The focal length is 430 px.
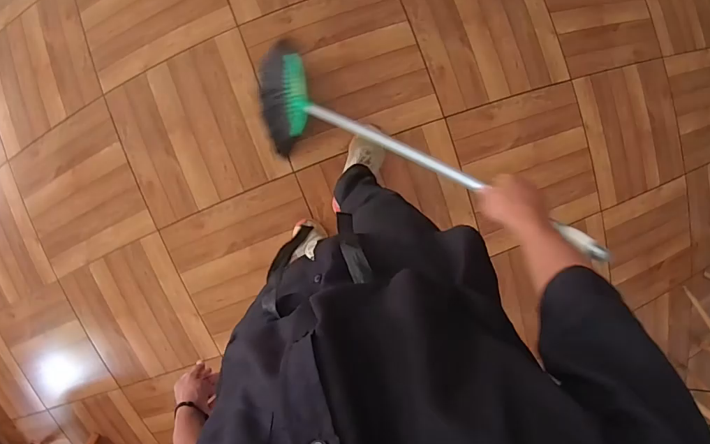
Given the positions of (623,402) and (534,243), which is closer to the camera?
(623,402)

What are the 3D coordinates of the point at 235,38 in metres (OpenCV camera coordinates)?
(-0.373, -0.579, 1.234)

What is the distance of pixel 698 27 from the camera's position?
133.9cm

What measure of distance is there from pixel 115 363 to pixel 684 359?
2.696 metres

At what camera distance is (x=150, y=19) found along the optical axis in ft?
3.804

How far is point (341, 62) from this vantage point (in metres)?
1.263

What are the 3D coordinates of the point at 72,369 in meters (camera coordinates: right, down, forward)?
(-1.200, 0.598, 1.463)

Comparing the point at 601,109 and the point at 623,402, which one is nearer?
the point at 623,402

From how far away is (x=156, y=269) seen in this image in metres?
1.395

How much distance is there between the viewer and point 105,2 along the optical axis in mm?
1133

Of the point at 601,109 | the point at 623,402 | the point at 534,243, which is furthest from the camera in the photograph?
the point at 601,109

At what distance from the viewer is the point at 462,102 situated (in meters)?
1.343

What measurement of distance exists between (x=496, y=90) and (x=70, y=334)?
185.4cm

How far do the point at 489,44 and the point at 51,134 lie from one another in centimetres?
153.5

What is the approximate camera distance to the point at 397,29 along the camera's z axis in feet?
4.189

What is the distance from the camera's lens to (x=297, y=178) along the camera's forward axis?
4.480 feet

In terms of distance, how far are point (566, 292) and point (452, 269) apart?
0.577ft

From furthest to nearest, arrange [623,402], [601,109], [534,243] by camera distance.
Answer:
[601,109]
[534,243]
[623,402]

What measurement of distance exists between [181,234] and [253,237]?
248mm

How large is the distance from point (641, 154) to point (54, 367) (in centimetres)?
259.9

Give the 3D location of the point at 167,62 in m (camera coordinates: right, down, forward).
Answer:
(-0.595, -0.520, 1.225)

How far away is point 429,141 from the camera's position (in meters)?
1.362

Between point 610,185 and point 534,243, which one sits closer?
point 534,243
